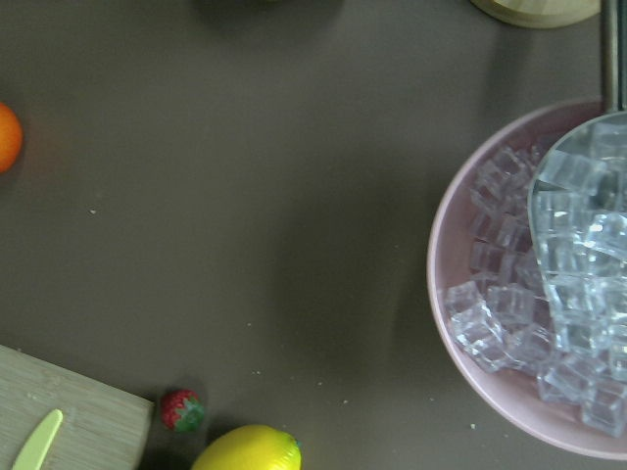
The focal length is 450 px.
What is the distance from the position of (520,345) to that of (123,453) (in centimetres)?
31.7

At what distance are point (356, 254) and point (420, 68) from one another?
0.521 ft

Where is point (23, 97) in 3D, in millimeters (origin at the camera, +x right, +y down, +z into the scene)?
(-265, -124, 410)

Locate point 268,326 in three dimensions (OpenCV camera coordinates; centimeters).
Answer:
(-3.8, 7.7, 37.4)

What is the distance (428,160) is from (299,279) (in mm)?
142

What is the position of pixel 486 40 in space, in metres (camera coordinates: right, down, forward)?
(0.136, -0.153, 0.359)

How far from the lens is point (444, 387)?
0.35 m

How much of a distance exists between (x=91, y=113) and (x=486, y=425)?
1.379 ft

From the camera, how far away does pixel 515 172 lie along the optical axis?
285 mm

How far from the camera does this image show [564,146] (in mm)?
261

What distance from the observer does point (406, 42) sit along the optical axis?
0.37 m

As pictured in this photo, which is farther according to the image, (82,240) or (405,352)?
(82,240)

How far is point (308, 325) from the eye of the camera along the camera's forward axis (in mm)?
370

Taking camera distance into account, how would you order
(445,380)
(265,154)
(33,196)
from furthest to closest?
1. (33,196)
2. (265,154)
3. (445,380)

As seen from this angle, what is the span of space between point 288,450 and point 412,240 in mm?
185

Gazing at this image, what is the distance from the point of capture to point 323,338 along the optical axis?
367 mm

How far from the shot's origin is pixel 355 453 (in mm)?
361

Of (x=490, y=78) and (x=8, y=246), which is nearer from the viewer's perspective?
(x=490, y=78)

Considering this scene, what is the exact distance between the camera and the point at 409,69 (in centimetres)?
36.6

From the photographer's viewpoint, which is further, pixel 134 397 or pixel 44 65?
pixel 44 65

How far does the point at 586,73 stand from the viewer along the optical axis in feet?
1.14

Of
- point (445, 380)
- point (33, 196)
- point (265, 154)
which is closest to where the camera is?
point (445, 380)

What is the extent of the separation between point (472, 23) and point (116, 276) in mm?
364
